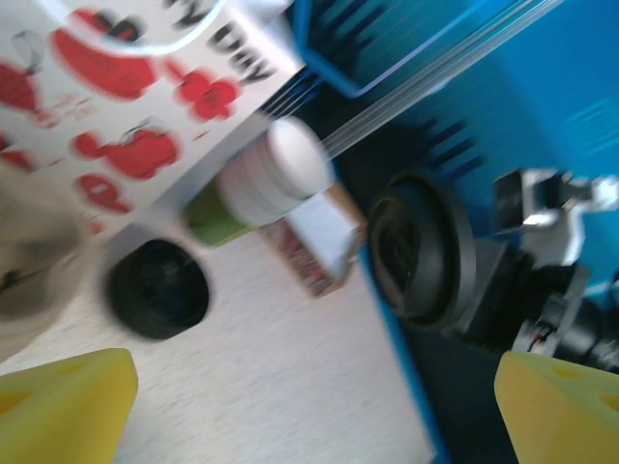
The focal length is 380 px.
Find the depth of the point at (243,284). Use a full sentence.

The point at (243,284) sits 498 millimetres from the camera.

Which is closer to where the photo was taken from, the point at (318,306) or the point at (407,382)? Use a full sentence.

Of the point at (318,306) and the point at (407,382), the camera is closer to the point at (318,306).

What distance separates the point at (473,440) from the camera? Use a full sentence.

The range from the camera to the point at (473,440) is 696 millimetres.

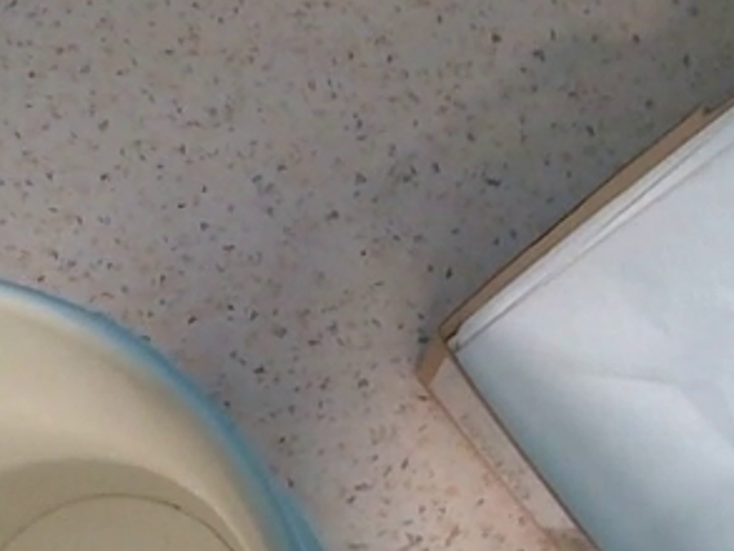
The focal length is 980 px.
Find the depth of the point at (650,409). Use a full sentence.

The point at (650,409) sits 265 millimetres from the camera.

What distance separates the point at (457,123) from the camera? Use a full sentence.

The range from the camera to the point at (457,123) is 316 millimetres.

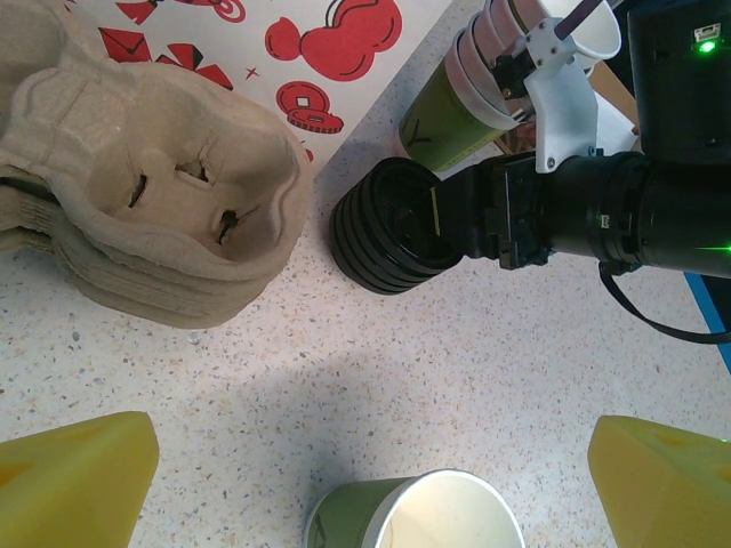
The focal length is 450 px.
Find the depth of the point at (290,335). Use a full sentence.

The point at (290,335) sits 311 millimetres from the camera.

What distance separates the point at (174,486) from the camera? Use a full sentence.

The range from the camera to the point at (174,486) is 248 millimetres.

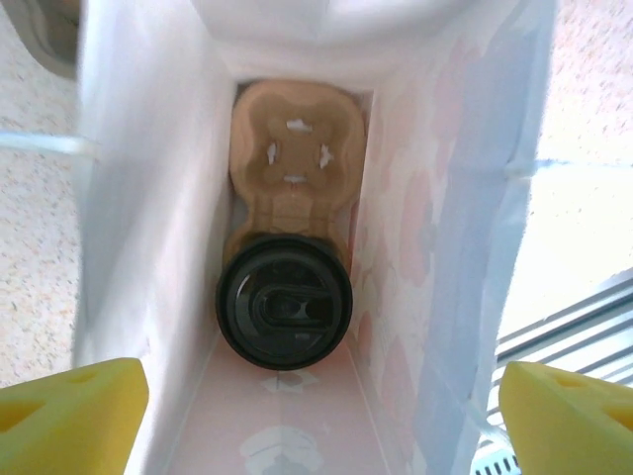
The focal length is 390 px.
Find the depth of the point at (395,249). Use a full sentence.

The point at (395,249) sits 212 millimetres from the camera.

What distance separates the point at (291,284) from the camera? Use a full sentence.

The range from the camera to the point at (291,284) is 240 millimetres.

